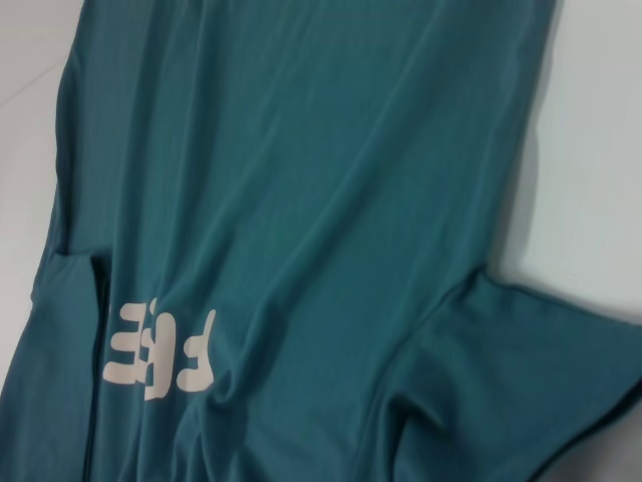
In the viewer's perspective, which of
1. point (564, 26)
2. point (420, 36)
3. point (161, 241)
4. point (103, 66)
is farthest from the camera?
point (103, 66)

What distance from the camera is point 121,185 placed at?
18.22 inches

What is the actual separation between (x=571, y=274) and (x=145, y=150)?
1.130ft

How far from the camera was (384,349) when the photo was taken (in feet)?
0.859

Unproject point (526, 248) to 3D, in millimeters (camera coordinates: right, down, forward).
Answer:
(76, 2, 234)

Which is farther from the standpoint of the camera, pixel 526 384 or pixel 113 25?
pixel 113 25

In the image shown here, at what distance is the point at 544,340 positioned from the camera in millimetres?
217

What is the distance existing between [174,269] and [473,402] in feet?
0.722

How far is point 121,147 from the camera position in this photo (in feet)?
1.623

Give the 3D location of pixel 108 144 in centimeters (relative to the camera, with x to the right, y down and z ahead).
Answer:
(-18.4, -8.4, 51.6)

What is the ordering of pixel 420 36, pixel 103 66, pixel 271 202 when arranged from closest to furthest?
pixel 420 36 < pixel 271 202 < pixel 103 66

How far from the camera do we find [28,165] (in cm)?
65.5

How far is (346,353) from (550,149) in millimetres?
123

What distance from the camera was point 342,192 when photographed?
299 mm

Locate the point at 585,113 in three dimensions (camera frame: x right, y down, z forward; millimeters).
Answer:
(97, -49, 231)

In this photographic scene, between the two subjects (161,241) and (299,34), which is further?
(161,241)

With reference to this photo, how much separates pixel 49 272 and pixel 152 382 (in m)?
0.207

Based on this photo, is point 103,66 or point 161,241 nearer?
point 161,241

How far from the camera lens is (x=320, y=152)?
1.078 ft

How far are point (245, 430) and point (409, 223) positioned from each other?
0.133 metres

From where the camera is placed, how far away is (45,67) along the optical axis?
0.690 m

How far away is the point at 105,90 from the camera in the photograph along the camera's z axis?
54.7 centimetres

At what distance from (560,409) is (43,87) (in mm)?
655
